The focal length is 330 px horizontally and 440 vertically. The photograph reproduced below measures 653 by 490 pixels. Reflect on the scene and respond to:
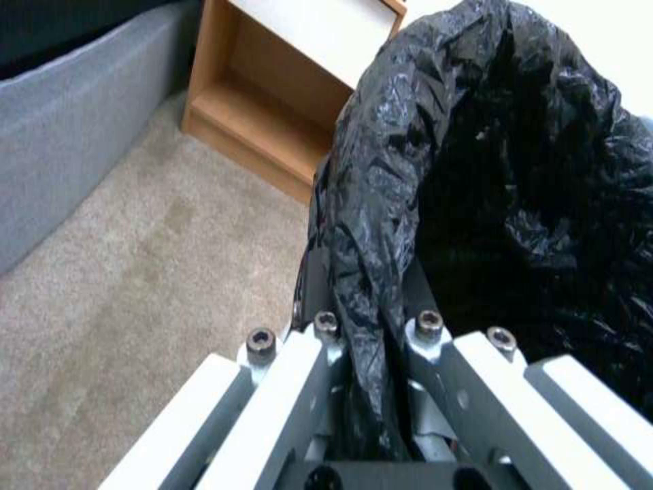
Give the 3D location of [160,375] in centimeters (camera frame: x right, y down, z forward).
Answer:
(-24.0, 14.3, 47.4)

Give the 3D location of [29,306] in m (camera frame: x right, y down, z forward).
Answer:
(-0.402, 0.065, 0.442)

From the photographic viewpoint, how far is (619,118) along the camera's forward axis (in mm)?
173

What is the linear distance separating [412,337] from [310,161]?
2.807 feet

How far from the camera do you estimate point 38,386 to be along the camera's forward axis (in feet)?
1.308

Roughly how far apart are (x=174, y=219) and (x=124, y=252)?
0.376 feet

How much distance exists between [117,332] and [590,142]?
55.5cm

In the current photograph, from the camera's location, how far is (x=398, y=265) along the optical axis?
102 mm

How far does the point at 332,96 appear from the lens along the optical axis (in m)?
1.067

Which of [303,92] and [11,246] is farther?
[303,92]

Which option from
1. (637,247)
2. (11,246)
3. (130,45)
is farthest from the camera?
(130,45)

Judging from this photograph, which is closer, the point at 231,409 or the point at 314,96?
the point at 231,409

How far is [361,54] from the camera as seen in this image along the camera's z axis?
29.06 inches

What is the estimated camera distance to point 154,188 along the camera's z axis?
67.9cm

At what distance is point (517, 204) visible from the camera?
0.666ft

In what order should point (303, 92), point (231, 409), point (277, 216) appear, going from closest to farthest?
point (231, 409) < point (277, 216) < point (303, 92)

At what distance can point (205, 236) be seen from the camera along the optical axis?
2.197 feet

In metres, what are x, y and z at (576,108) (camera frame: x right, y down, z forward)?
(0.128, -0.051, 0.170)

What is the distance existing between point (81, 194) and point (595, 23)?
4.447ft

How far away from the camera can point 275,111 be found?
1.010 metres

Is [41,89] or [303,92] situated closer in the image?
[41,89]

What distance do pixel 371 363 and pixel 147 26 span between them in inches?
30.23

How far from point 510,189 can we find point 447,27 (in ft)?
0.311
